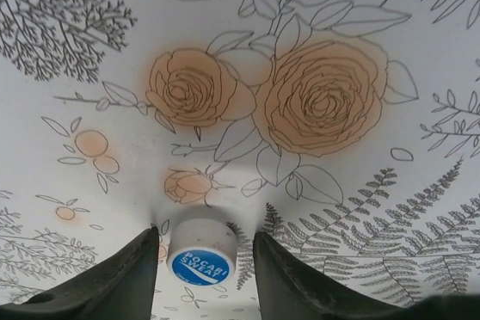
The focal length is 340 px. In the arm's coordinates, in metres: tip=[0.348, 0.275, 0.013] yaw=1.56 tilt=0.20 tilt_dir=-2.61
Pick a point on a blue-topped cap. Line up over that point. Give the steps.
Blue-topped cap: pixel (201, 262)
Going straight down, the gripper lands at: (205, 237)
Error right in the picture ≈ 0.000 m
Error up in the picture ≈ -0.001 m
Picture right, in the arm's axes = (cos(yaw), sin(yaw)) = (cos(1.56), sin(1.56)) = (0.011, 1.000)
Picture up, in the arm's axes = (-sin(yaw), cos(yaw)) = (-1.000, 0.011)
Move = error right * picture right + error up * picture up = 0.000 * (0.011, 1.000) + (-0.001) * (-1.000, 0.011) = (0.001, 0.000) m
New position = tip + move = (0.348, 0.275) + (0.001, 0.000) = (0.349, 0.275) m
Distance to move = sqrt(0.001^2 + 0.000^2) = 0.001 m
Lined up to begin with (within 0.02 m)? 0.001 < 0.02, so yes
